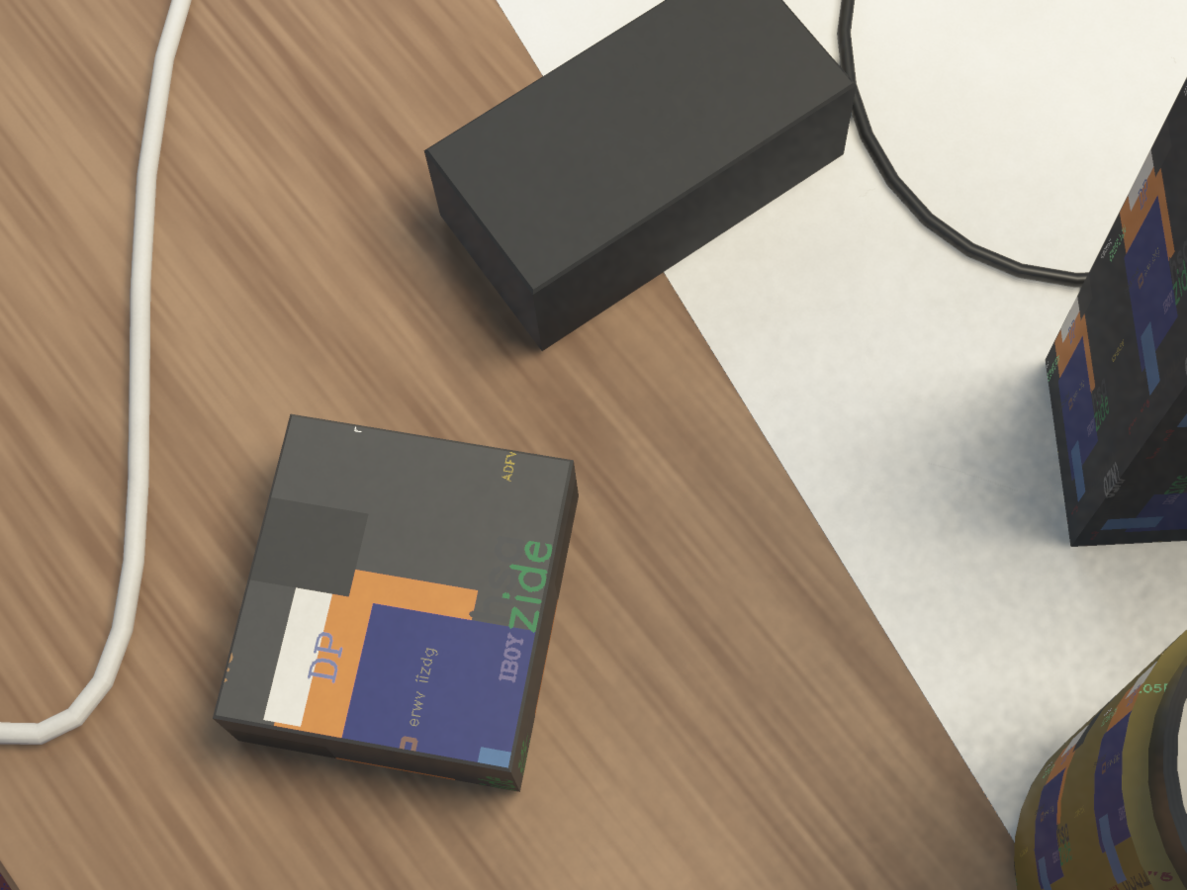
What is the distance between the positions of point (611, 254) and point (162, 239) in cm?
13.4

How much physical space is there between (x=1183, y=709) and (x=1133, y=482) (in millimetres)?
114

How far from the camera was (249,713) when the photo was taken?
44.9 centimetres

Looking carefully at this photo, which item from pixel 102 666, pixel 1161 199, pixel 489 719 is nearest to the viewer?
pixel 1161 199

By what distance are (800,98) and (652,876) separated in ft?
0.668

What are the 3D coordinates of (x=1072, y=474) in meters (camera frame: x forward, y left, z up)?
(0.479, -0.123, -0.007)

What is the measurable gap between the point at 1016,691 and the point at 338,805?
174 mm

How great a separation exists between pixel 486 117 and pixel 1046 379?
6.51 inches

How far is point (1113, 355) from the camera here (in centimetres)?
43.2

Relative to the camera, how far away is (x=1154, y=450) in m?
0.415

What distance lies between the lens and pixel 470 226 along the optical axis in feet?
1.623

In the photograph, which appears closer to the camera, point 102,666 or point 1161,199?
point 1161,199

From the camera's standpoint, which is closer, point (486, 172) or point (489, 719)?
point (489, 719)

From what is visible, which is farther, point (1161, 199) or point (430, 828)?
point (430, 828)

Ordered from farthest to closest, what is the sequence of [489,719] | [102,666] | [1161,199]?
[102,666] → [489,719] → [1161,199]

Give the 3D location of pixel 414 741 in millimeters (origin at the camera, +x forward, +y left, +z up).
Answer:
(445, 43, -71)

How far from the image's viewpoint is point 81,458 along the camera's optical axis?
0.506 meters

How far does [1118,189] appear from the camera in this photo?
1.707 feet

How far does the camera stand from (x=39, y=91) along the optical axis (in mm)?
545

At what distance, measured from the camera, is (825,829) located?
0.465 meters

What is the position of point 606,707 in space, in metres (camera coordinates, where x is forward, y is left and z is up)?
(0.477, -0.003, -0.067)

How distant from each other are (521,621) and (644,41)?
0.159m

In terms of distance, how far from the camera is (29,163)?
1.761ft
